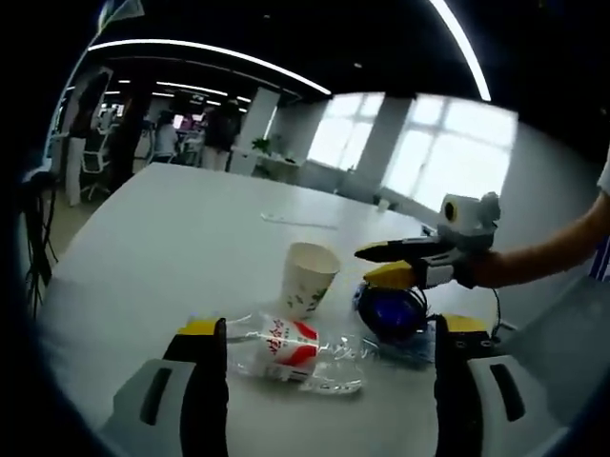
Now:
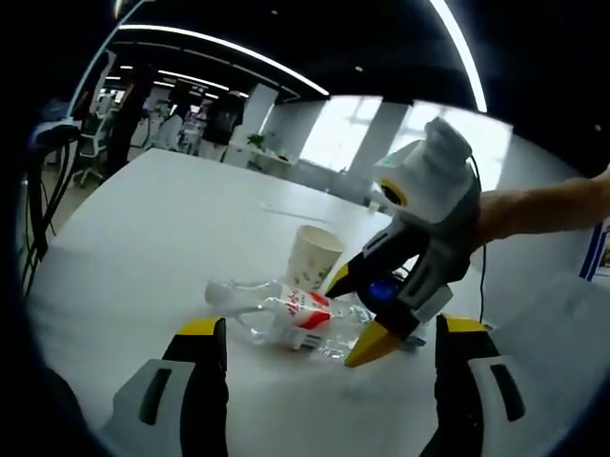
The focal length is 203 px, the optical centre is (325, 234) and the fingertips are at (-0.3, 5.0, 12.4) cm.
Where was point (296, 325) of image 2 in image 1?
[279, 362]
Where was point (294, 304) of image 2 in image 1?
[276, 339]
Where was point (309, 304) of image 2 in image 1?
[294, 337]
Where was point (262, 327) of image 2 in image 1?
[246, 361]
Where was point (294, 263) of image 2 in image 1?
[286, 286]
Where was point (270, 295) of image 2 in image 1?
[251, 330]
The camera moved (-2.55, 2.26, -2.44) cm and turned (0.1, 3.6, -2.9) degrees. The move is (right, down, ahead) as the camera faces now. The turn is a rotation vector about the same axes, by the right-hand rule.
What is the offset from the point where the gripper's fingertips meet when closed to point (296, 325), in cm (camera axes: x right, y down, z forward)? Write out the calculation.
Same point in image 1: (279, 362)
Lens distortion: too large to triangulate
Estimated depth: about 15.4 cm
Right of the camera: about -2.3 cm
Down from the camera: about 7.5 cm
Offset = (right, down, depth) - fingertips = (-2.3, 7.5, 15.4) - (-0.3, 5.0, 12.4) = (-2.0, 2.5, 3.0) cm
Between the fingers? no
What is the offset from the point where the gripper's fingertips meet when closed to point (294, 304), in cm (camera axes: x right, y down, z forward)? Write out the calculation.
Same point in image 1: (276, 339)
Lens distortion: too large to triangulate
Estimated depth: about 16.3 cm
Right of the camera: about -2.6 cm
Down from the camera: about 5.9 cm
Offset = (right, down, depth) - fingertips = (-2.6, 5.9, 16.3) - (-0.3, 5.0, 12.4) = (-2.3, 0.9, 3.9) cm
Between the fingers? no
